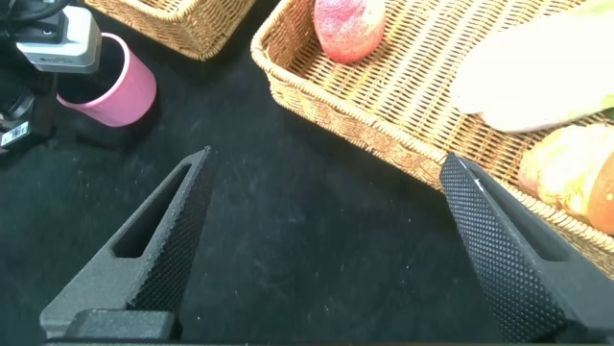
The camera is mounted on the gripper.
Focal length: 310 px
Estimate depth: the surface at (380, 84).
=> 310 millimetres
How long would a straight line from the surface at (85, 331) to the surface at (380, 84) be?
=> 301 millimetres
Depth of the surface at (34, 170) from the viewer?
=> 355 millimetres
Is the surface at (612, 213) more distant from the camera than 160 millimetres?
=> yep
which is deeper the surface at (206, 73) or the surface at (347, 306)
=> the surface at (206, 73)
Tell me the distance from the viewpoint to the surface at (85, 331).
=> 62 millimetres
how far apart the surface at (34, 170) and the surface at (612, 213)
=> 535 millimetres
